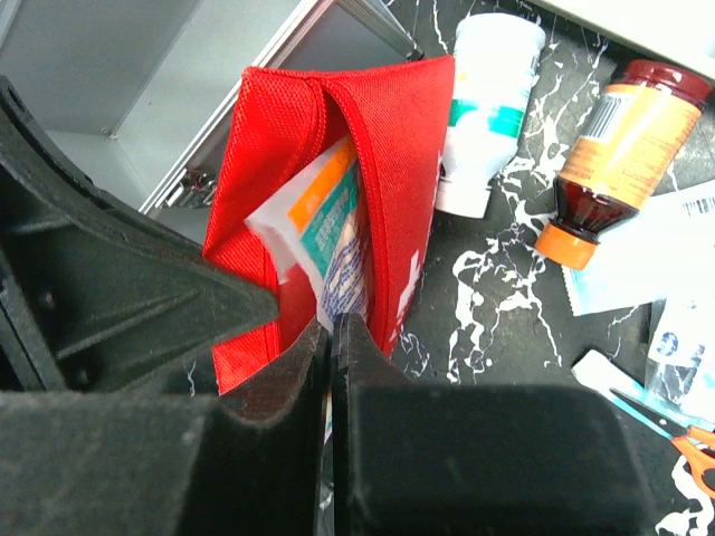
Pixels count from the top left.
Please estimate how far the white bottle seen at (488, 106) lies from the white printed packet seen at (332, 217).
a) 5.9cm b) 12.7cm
b
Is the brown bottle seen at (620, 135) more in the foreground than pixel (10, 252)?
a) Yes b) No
b
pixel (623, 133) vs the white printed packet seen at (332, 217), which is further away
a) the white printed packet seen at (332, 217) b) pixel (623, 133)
b
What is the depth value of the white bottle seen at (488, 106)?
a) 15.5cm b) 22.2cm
b
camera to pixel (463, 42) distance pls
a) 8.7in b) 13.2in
a
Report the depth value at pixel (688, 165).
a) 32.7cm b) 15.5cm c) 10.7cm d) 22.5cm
d
